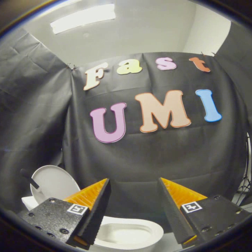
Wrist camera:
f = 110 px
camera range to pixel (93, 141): 76.3 centimetres
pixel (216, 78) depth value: 68.5 centimetres
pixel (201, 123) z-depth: 62.1 centimetres
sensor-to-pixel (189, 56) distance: 86.8 centimetres
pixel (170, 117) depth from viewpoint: 69.3 centimetres
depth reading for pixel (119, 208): 54.4 centimetres
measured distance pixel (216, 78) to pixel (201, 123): 58.3 centimetres
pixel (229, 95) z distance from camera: 59.7 centimetres
